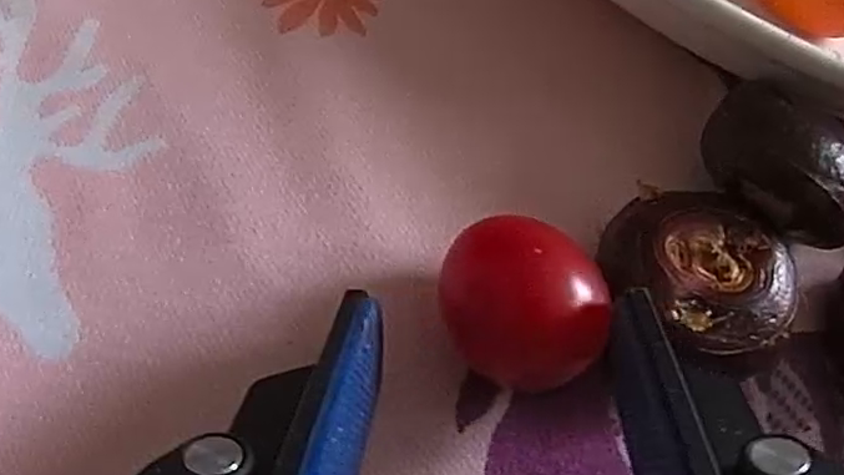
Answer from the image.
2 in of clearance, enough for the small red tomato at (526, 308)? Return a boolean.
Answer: true
